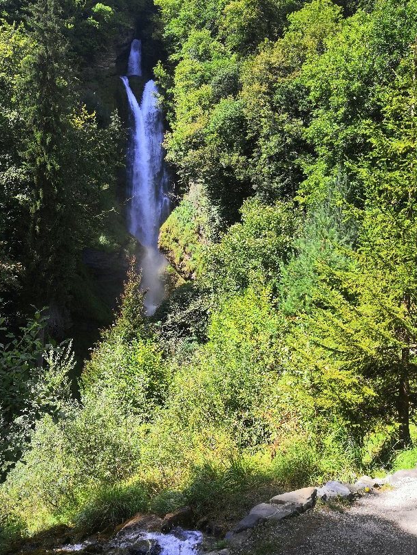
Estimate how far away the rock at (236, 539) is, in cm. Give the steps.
Opposite edges: (224, 538), (251, 535)
Physical size ≈ 33.9 cm
Apparent size = √((251 − 224)² + (538 − 535)²) = 27 px
Focal length ≈ 440 px
Depth = focal length × physical size / apparent size = 440 × 33.9 / 27 = 552.4 cm
